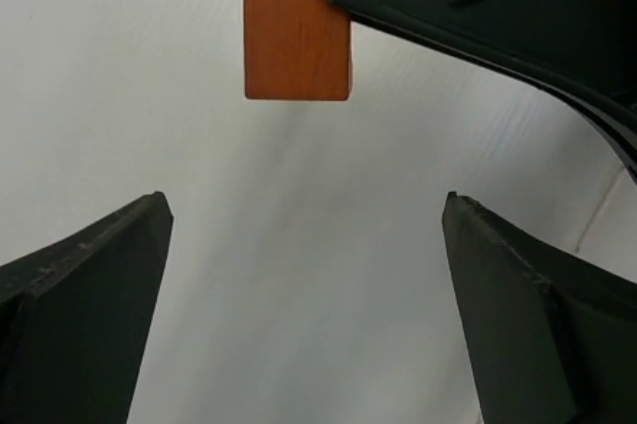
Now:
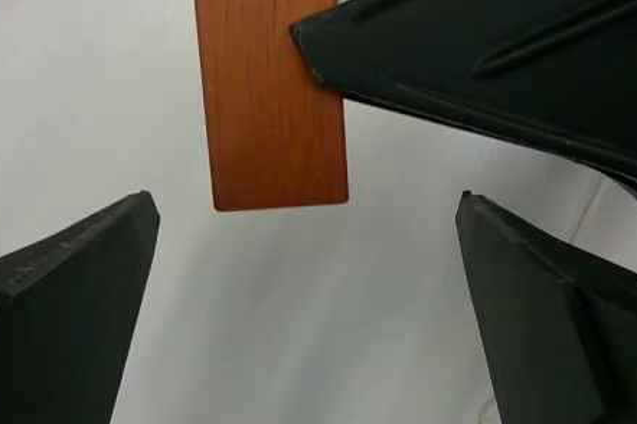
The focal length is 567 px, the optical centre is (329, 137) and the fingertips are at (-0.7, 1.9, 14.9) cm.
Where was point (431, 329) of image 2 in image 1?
[434, 325]
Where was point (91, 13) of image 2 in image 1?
out of view
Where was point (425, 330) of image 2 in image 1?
[429, 327]
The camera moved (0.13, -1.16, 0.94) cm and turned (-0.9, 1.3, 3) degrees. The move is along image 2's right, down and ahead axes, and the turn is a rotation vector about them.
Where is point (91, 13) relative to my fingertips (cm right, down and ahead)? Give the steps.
Match in image 1: out of view, so can't triangulate
Depth ~ 35.4 cm
Right of the camera ~ -15.0 cm
Down from the camera ~ -7.8 cm
From the fingertips = (right, down, depth) - fingertips = (-15.0, -7.8, 35.4) - (-0.7, 1.9, 14.9) = (-14.3, -9.7, 20.5) cm
Between the fingers? no
